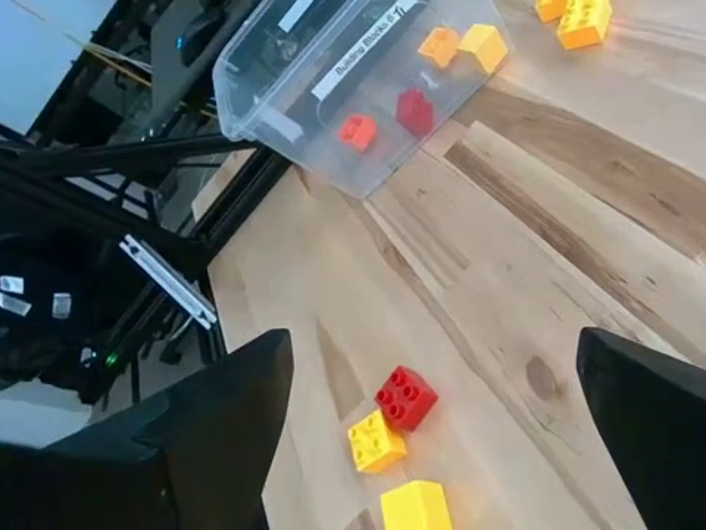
Imagine wiping the image blank with a sideways stroke beginning at the left border. Does the yellow cube at pixel column 483, row 44 vanish ahead of the centre point?
(1) yes (2) no
Answer: (2)
Right or left: which direction should I push the yellow cube at pixel column 483, row 44 to widen its gap from the photo's centre line?
(1) right (2) left
Answer: (1)
